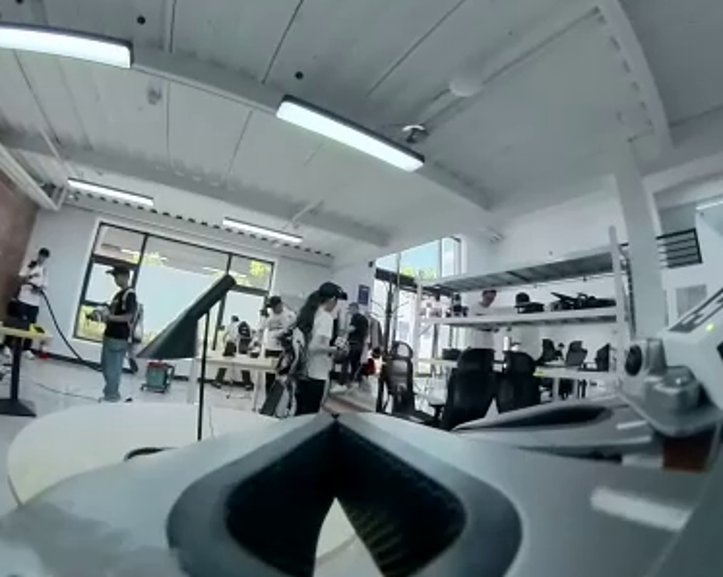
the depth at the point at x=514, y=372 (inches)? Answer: The camera is 65 in from the point at x=514, y=372.
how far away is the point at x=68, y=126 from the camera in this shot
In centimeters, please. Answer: I'd say 185 cm.
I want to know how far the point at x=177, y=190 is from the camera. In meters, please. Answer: That's 2.92 m.
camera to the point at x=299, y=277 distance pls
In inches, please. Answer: Roughly 208 in.
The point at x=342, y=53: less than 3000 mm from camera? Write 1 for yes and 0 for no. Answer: 1
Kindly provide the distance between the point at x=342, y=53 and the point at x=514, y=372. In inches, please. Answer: I'd say 86 in.
